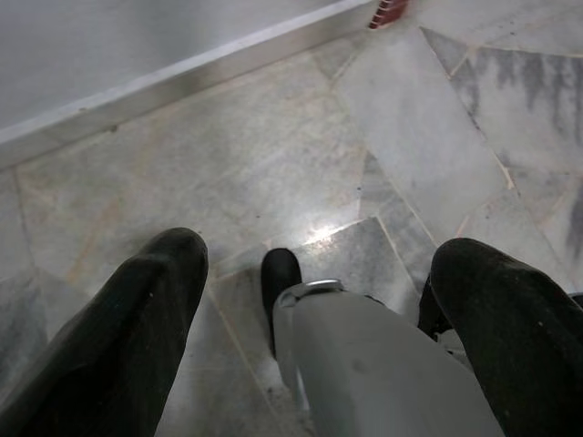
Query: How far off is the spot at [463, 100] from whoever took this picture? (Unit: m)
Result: 0.69 meters.
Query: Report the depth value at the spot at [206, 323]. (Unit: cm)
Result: 62 centimeters.
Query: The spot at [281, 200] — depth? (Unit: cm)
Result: 64 centimeters.
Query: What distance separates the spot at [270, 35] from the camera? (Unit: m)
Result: 0.57 meters.
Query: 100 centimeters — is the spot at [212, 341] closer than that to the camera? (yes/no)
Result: Yes.
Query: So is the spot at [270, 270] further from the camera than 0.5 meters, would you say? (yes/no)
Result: Yes.
